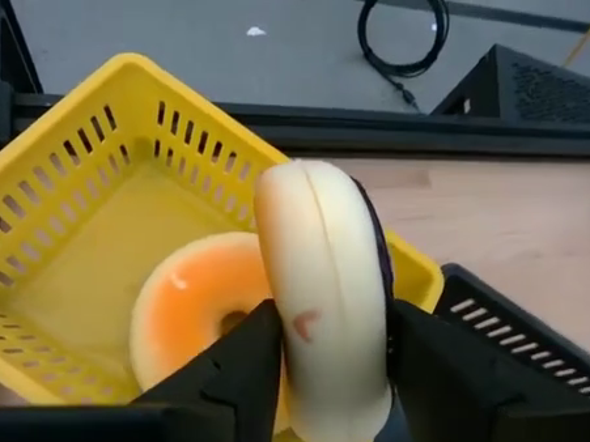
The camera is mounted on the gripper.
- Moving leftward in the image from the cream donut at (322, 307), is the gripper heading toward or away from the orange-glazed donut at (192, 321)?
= toward
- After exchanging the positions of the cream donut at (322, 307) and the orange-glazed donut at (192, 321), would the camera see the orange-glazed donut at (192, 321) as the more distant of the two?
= no
